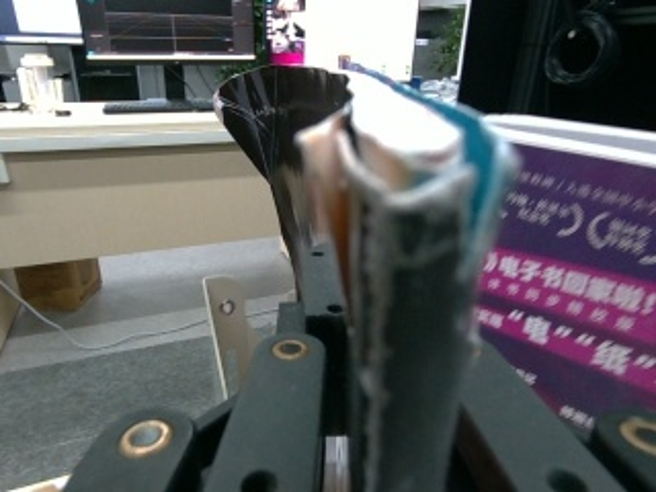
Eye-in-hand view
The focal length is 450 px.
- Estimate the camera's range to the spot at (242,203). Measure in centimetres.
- Approx. 149.9 cm.
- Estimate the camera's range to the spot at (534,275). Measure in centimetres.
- Approx. 20.5 cm.
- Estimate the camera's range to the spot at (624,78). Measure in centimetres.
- Approx. 111.6 cm.
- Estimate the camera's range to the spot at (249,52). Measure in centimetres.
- Approx. 176.0 cm.
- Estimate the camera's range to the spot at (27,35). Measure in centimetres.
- Approx. 214.1 cm.
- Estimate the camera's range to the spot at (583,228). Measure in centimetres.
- Approx. 18.5 cm.
